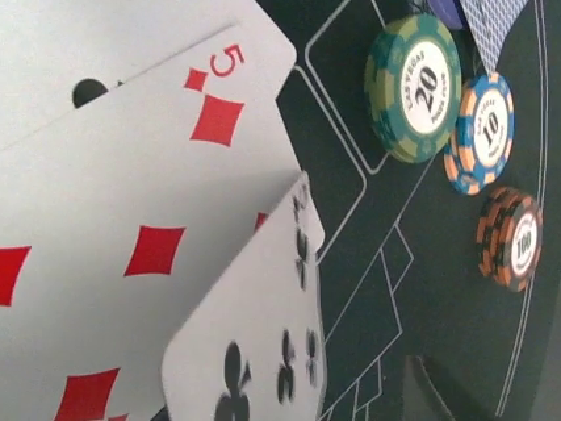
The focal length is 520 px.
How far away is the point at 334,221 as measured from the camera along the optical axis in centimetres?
14.3

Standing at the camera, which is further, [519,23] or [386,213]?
[519,23]

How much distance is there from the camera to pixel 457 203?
192 millimetres

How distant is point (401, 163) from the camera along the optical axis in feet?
0.533

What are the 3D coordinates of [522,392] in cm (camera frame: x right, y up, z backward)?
(13.0, -9.8, -26.8)

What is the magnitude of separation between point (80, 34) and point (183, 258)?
0.047 meters

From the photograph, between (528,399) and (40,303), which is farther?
(528,399)

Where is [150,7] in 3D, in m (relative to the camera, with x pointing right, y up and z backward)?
(-0.025, 0.038, -0.098)

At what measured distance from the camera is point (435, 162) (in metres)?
0.177

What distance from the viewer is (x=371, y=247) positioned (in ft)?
0.514

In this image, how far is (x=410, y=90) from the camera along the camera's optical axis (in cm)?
13.8

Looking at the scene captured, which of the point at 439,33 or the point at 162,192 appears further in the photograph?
the point at 439,33

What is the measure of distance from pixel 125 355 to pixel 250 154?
50mm

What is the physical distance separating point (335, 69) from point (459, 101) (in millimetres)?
46

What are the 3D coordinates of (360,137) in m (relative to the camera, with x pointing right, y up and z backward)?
(0.023, 0.021, -0.146)

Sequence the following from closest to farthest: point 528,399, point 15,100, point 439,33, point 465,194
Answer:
point 15,100 < point 439,33 < point 465,194 < point 528,399

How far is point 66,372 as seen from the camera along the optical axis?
9.6cm

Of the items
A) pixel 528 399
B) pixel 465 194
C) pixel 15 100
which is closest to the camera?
pixel 15 100

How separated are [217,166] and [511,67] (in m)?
0.155

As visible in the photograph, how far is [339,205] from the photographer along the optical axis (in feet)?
0.473

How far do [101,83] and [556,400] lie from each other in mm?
336

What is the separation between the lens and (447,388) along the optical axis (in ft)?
0.250
